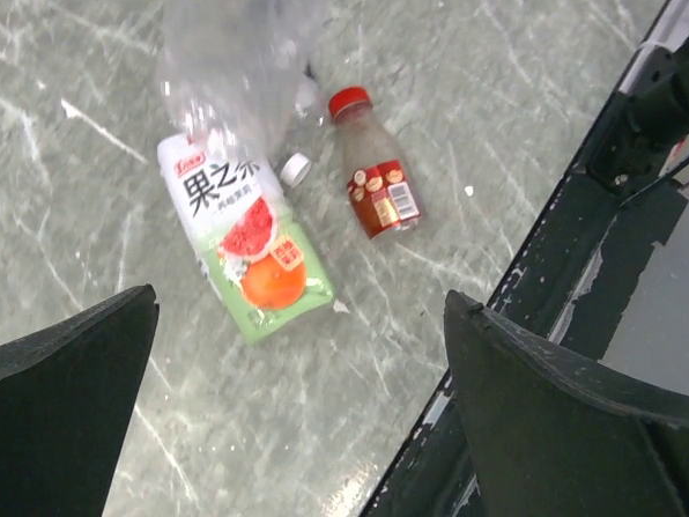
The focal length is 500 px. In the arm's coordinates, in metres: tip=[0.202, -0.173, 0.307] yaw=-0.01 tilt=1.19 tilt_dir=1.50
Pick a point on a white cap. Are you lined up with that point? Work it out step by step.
White cap: pixel (297, 164)
Going straight down, the gripper lands at: (264, 362)
Offset right in the image ≈ 0.021 m
Offset up in the image ≈ 0.171 m
Image right, in the arm's axes = (cos(yaw), sin(yaw)) = (cos(-0.01), sin(-0.01)) = (1.000, -0.010)
Image up, in the arm's axes = (-sin(yaw), cos(yaw)) = (0.010, 1.000)
Move = offset right × image right + offset up × image up = 0.021 × (1.000, -0.010) + 0.171 × (0.010, 1.000) = (0.023, 0.171) m
New position = tip + move = (0.202, -0.173) + (0.023, 0.171) = (0.225, -0.002) m
Length of the move = √(0.023² + 0.171²) = 0.173 m
Lined up (within 0.02 m)? 0.173 ≥ 0.02, so no
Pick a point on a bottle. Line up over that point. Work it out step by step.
Bottle: pixel (379, 190)
Going straight down, the gripper lands at: (264, 362)
Offset right in the image ≈ 0.091 m
Offset up in the image ≈ 0.143 m
Image right, in the arm's axes = (cos(yaw), sin(yaw)) = (cos(-0.01), sin(-0.01)) = (1.000, -0.010)
Image up, in the arm's axes = (-sin(yaw), cos(yaw)) = (0.010, 1.000)
Move = offset right × image right + offset up × image up = 0.091 × (1.000, -0.010) + 0.143 × (0.010, 1.000) = (0.092, 0.142) m
New position = tip + move = (0.202, -0.173) + (0.092, 0.142) = (0.294, -0.031) m
Length of the move = √(0.092² + 0.142²) = 0.169 m
Lined up before moving (within 0.02 m)? 0.169 ≥ 0.02, so no
